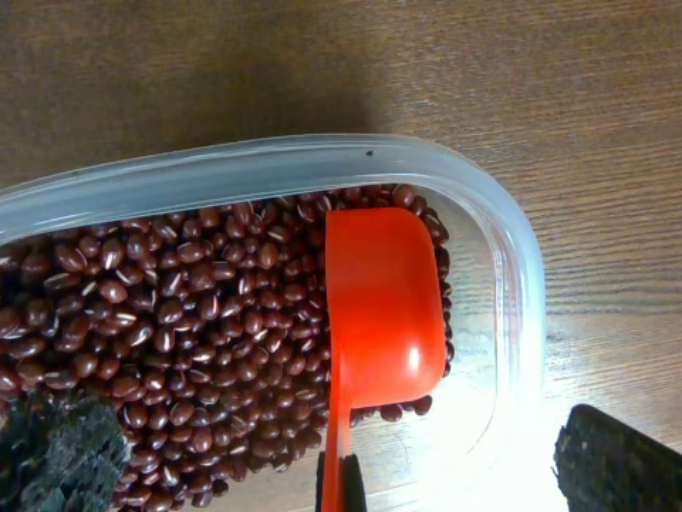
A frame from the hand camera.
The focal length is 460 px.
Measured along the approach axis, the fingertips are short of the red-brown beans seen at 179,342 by 3.9 cm.
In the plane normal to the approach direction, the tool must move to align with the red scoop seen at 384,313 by 1.0 cm right and 0.6 cm up.
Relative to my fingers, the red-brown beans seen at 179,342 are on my left.
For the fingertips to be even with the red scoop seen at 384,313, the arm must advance 3.3 cm.
